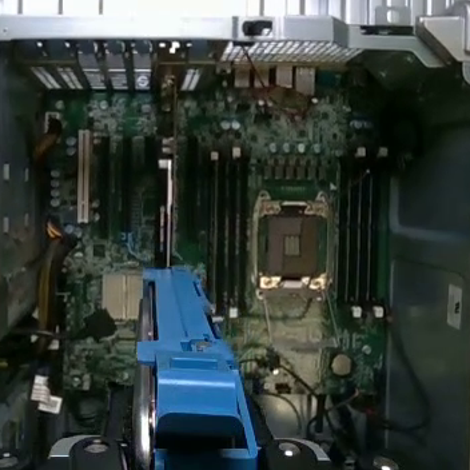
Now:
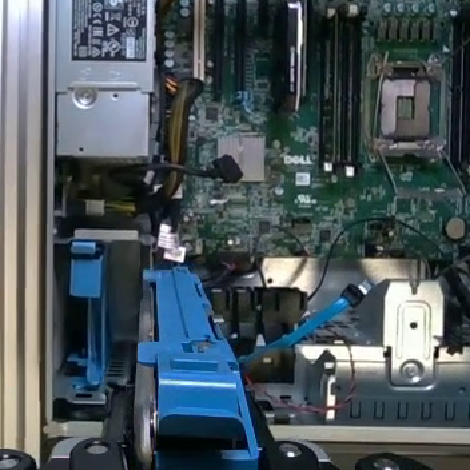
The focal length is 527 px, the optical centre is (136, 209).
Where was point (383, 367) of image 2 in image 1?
out of view
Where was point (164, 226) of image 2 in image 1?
[40, 377]
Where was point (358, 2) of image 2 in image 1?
[245, 140]
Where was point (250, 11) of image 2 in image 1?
[137, 149]
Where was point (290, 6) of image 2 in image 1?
[162, 161]
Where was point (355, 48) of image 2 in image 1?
[242, 187]
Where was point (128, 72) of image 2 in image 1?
out of view
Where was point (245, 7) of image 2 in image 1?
[131, 146]
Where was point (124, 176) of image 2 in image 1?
hidden
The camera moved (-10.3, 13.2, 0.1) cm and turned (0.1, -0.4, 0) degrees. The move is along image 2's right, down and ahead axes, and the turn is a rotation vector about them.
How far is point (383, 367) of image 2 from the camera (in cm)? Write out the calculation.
Same point in image 1: out of view, so can't triangulate
Depth by eye ≈ 42.3 cm
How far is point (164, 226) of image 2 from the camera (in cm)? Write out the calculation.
Same point in image 1: (40, 377)
Lens distortion: small
Without the rotation = (40, 377) rotated by (-0.1, 0.4, 0) degrees = (44, 378)
Parallax in y = 378 − 226 = 152 px
Pixels from centre = 378 − 209 = 169 px
Depth = (focal length × move down − pixels from centre × move ahead) ÷ parallax = (527 × 13.2 − 169 × 0.1) ÷ 152 = (6956.4 − 16.9) ÷ 152 = 6939.5 ÷ 152 = 45.7 cm
